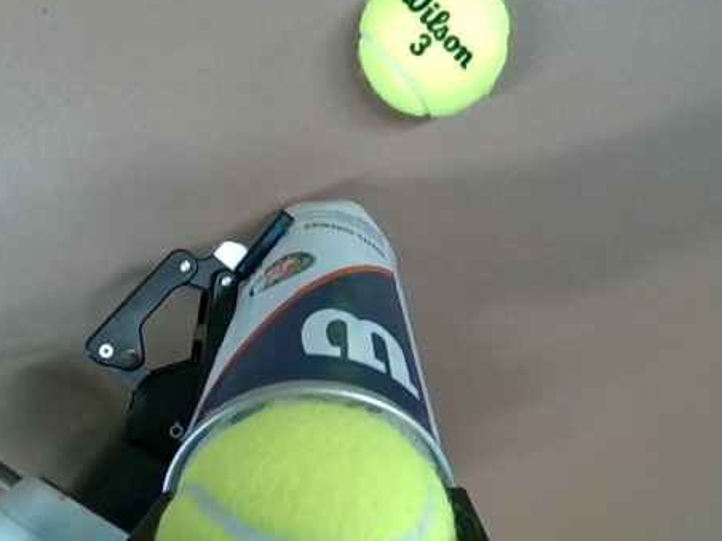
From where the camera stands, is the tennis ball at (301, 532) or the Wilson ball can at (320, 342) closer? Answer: the tennis ball
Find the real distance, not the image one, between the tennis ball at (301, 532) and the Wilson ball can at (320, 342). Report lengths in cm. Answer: 6.3 cm
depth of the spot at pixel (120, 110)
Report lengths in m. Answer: 0.326 m
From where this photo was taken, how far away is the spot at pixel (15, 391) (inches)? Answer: 14.8 in
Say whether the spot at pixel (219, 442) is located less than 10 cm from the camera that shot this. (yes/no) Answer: no
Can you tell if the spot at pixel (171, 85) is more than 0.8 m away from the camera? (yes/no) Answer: no
